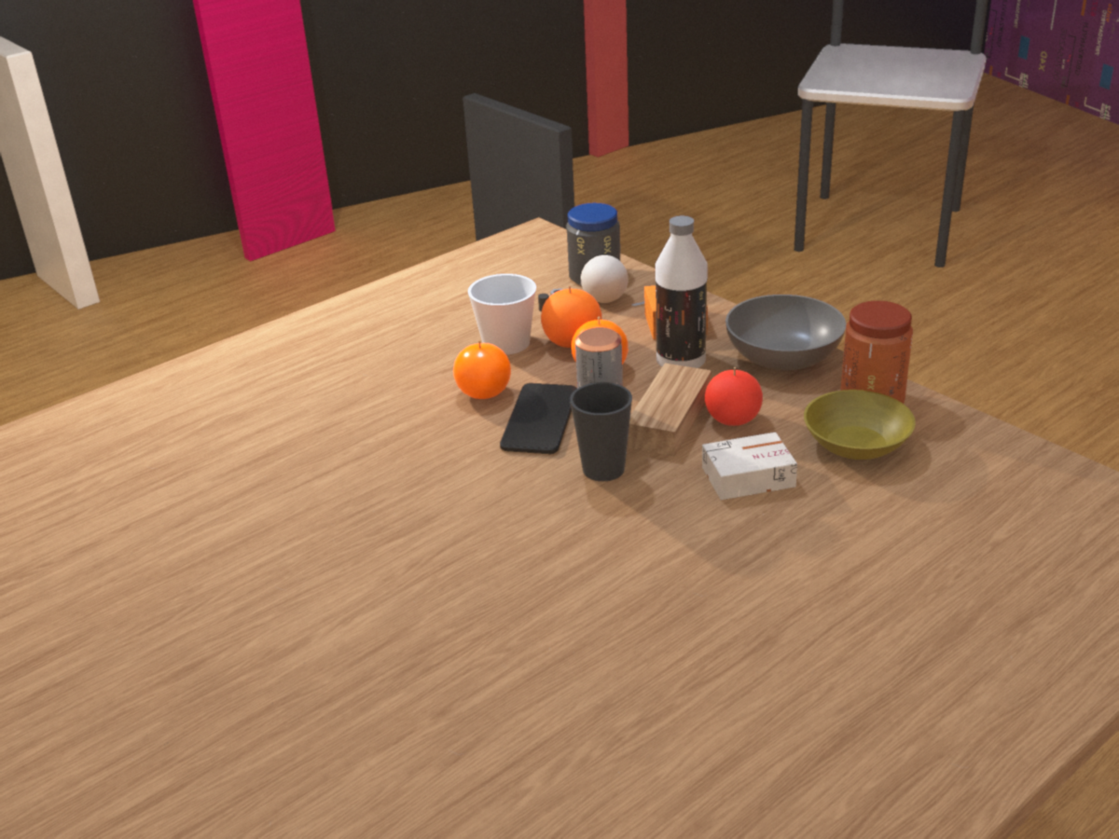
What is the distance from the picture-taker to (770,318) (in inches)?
66.42

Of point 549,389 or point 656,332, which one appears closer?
point 549,389

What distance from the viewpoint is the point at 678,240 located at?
61.03 inches

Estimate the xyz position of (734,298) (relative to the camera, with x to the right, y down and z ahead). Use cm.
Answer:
(45.5, -31.4, 328.0)

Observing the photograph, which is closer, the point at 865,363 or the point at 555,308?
the point at 865,363

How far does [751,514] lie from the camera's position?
136.7 cm

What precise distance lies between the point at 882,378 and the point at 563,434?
1.254ft

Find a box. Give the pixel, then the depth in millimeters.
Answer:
(749,465), 1387 millimeters

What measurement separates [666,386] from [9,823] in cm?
84.8

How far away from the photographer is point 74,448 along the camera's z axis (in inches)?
60.70

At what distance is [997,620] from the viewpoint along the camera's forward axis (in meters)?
1.208

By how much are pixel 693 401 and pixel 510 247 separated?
579 mm

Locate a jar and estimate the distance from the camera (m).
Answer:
(591,236), 1.790 m

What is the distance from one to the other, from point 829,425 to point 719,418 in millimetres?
130

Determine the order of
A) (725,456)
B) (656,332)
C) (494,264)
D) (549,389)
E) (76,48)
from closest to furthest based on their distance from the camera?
(725,456) → (549,389) → (656,332) → (494,264) → (76,48)

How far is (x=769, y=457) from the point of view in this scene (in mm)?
1399

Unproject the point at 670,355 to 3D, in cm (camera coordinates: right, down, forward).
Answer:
(14.3, -8.2, 161.9)

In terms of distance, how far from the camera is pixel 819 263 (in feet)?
11.255

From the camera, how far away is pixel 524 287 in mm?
1698
